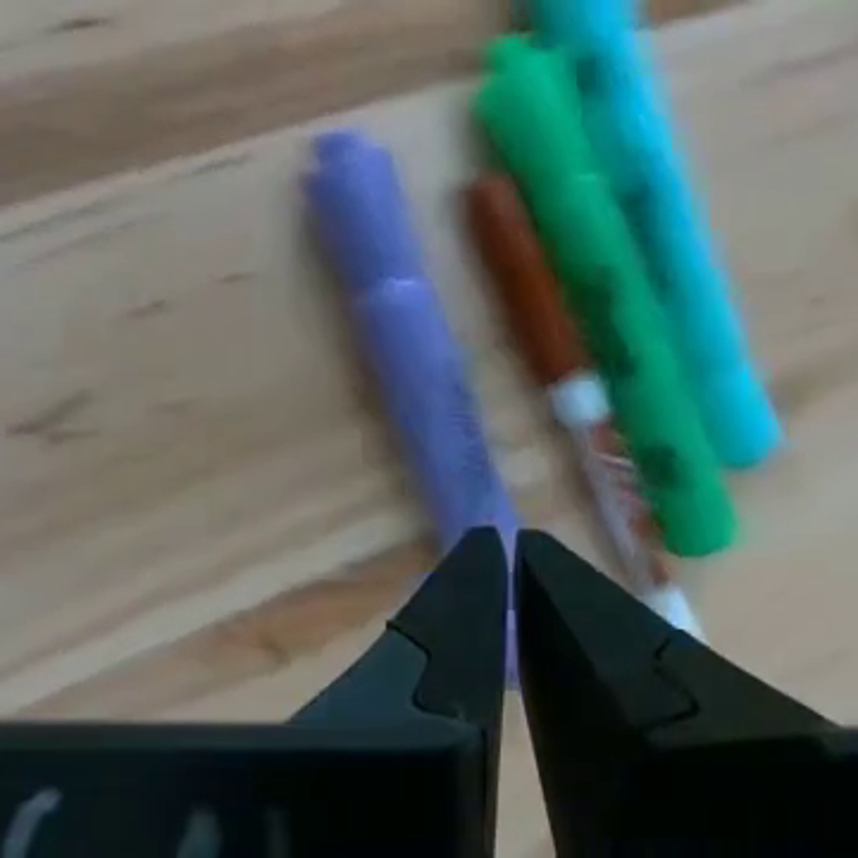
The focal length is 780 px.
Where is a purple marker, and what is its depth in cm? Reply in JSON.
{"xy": [356, 194], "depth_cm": 13.9}
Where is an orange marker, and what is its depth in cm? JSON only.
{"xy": [499, 215], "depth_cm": 15.6}
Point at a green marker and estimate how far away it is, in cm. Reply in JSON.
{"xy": [525, 103], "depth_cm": 14.6}
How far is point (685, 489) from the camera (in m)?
0.176
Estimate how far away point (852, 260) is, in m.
0.200
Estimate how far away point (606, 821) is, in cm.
6.7
